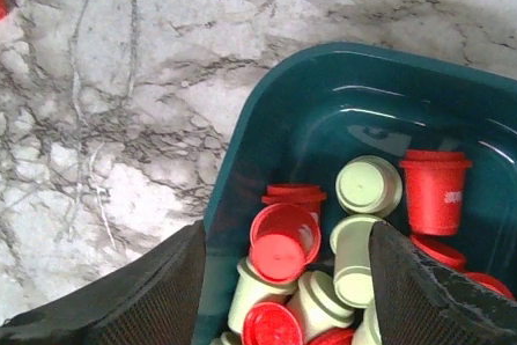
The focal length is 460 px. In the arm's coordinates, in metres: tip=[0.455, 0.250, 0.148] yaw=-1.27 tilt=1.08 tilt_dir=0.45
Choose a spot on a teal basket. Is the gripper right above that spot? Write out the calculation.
Teal basket: pixel (335, 103)
Going straight down, the gripper lands at: (334, 248)
Error right in the picture ≈ -0.001 m
Error up in the picture ≈ 0.086 m
Picture right, in the arm's axes = (cos(yaw), sin(yaw)) = (cos(-1.27), sin(-1.27)) = (0.296, -0.955)
Picture up, in the arm's axes = (-sin(yaw), cos(yaw)) = (0.955, 0.296)
Move = error right × picture right + error up × picture up = -0.001 × (0.296, -0.955) + 0.086 × (0.955, 0.296) = (0.082, 0.026) m
Target = tip + move = (0.455, 0.250) + (0.082, 0.026) = (0.537, 0.276) m
Length of the move = √(0.082² + 0.026²) = 0.086 m
Lined up (within 0.02 m)? 0.086 ≥ 0.02, so no
